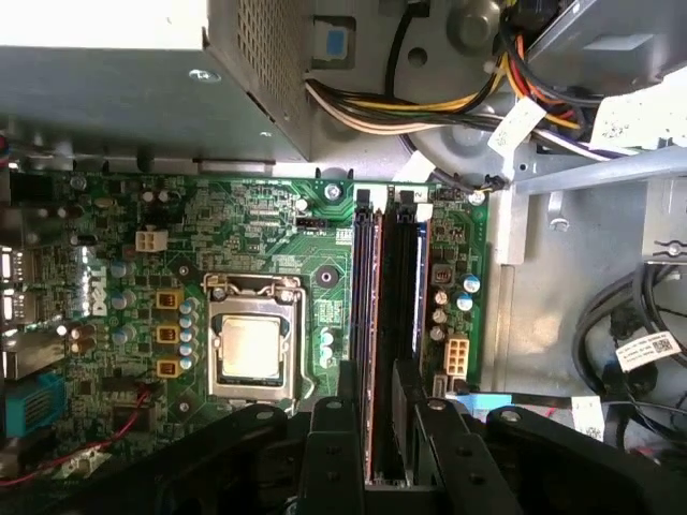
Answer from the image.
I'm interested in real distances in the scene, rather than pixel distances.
pixel (629, 498) ↔ pixel (118, 201) distance = 0.23 m.
viewer distance to pixel (433, 121) = 0.21 m.
farther from viewpoint pixel (70, 214) vs pixel (629, 498) = Pixel (70, 214).
lens-to-pixel (60, 435) distance = 0.23 m.
